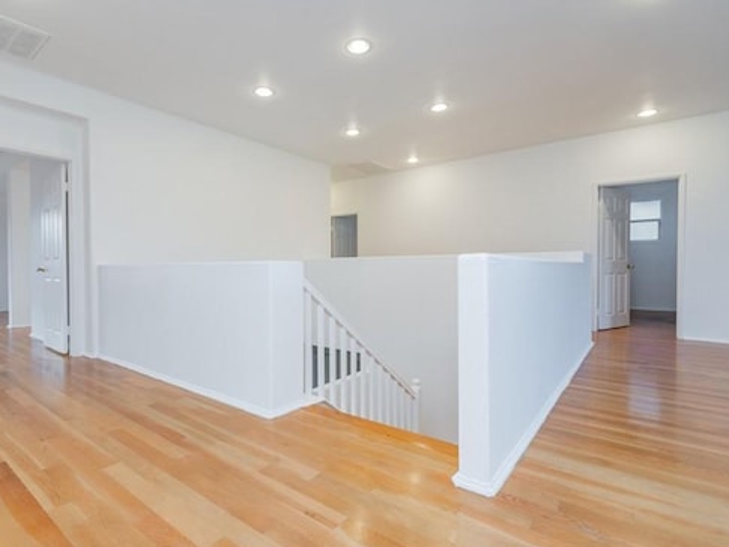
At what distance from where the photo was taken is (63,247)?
392 cm

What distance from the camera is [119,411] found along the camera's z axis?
2.44 m

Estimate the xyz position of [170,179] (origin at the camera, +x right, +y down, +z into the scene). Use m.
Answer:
(-2.29, -1.11, 4.40)

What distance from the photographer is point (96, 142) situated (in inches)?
147

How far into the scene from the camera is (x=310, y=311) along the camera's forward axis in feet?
9.11

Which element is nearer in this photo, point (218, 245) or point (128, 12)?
point (128, 12)

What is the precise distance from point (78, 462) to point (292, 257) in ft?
15.3

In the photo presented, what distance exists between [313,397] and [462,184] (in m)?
5.06

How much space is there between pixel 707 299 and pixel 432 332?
11.2ft

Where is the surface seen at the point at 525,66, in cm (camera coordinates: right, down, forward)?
(139, -182, 363)

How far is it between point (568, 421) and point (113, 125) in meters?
4.75

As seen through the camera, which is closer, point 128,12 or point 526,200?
point 128,12

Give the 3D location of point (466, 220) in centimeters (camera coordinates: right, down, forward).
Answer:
(164, -89, 672)

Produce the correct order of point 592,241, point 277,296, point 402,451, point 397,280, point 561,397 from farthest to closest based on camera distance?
point 592,241 → point 397,280 → point 561,397 → point 277,296 → point 402,451

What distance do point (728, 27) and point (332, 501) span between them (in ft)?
13.8

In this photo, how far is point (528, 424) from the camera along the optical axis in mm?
2322

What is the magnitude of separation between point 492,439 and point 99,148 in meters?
4.30

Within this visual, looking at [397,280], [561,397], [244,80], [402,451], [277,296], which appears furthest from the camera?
[397,280]

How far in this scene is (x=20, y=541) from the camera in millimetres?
1244

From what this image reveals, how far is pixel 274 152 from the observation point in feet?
19.2

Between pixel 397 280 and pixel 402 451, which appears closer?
pixel 402 451

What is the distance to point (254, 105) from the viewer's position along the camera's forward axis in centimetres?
425

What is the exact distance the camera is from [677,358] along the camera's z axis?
14.2 feet
